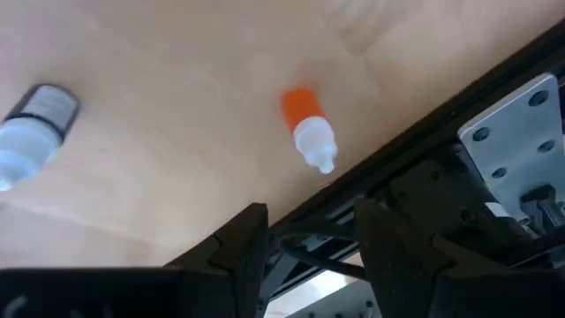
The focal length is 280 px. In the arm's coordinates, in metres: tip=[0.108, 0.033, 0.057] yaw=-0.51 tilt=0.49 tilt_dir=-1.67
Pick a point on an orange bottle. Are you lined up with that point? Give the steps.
Orange bottle: pixel (307, 128)
Where the gripper would land: (288, 137)
Offset right in the image ≈ 0.008 m
Offset up in the image ≈ 0.009 m
Image right, in the arm's axes = (cos(yaw), sin(yaw)) = (cos(-0.51), sin(-0.51)) = (0.873, -0.488)
Image up, in the arm's axes = (-sin(yaw), cos(yaw)) = (0.488, 0.873)
Move = offset right * image right + offset up * image up = 0.008 * (0.873, -0.488) + 0.009 * (0.488, 0.873) = (0.011, 0.004) m
New position = tip + move = (0.108, 0.033) + (0.011, 0.004) = (0.119, 0.037) m
Distance to move = sqrt(0.011^2 + 0.004^2) = 0.012 m
Lined up (within 0.02 m)? 0.012 < 0.02, so yes
